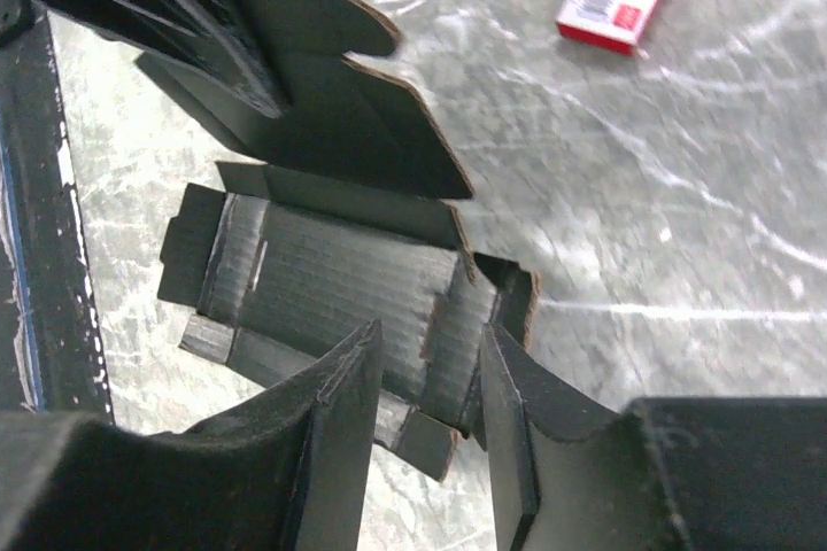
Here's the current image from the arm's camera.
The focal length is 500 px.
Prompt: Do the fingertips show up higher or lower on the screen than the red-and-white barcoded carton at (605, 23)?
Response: lower

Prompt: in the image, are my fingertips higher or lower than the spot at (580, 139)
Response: lower

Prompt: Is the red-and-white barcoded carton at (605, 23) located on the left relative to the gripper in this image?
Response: no

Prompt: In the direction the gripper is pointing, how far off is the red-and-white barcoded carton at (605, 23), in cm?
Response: 14.4

